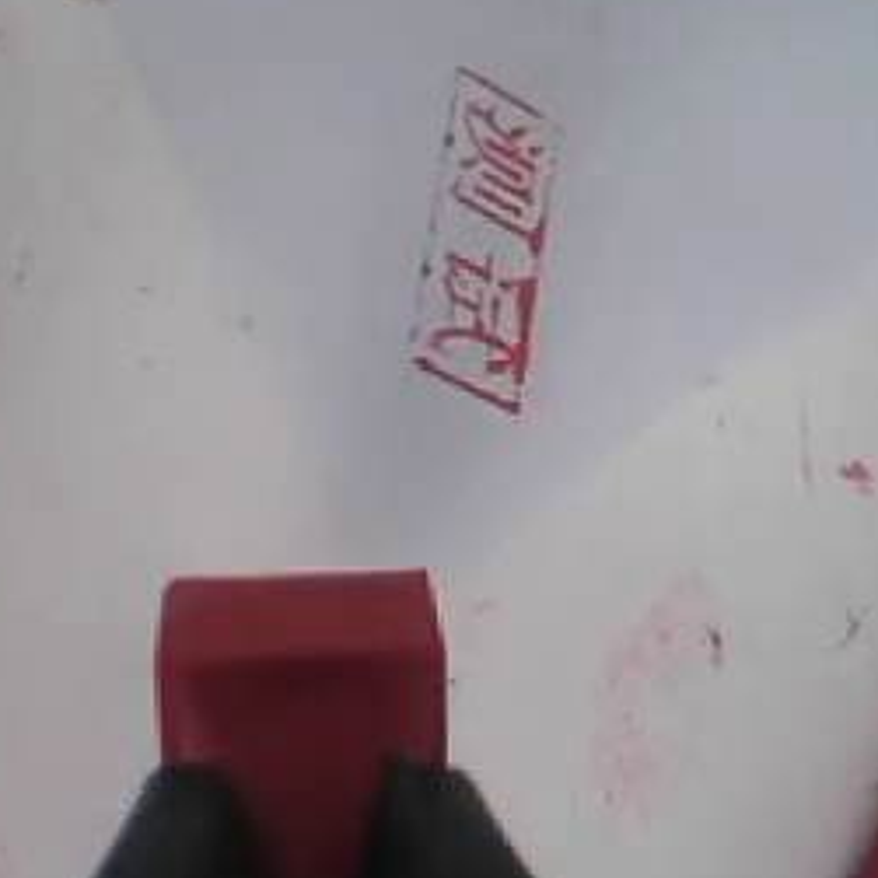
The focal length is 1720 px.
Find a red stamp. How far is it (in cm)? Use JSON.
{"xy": [484, 229], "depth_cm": 21.6}
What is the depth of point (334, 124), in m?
0.201
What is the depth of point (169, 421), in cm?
18.3
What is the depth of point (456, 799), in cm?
10.8
